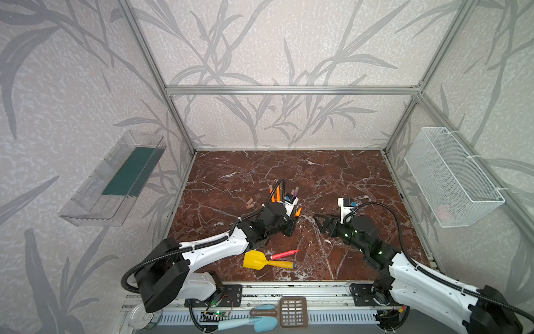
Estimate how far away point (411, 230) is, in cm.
92.3
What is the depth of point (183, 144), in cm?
118.7
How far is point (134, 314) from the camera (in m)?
0.67
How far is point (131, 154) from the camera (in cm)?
77.1
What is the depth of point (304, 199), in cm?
102.2
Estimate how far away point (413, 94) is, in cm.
97.8
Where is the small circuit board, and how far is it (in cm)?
(221, 312), 72.2 cm
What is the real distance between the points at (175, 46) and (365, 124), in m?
0.99
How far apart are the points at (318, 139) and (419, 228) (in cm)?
68.0
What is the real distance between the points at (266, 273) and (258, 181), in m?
0.45
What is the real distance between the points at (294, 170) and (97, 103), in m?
0.85
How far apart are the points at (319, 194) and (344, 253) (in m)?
0.29
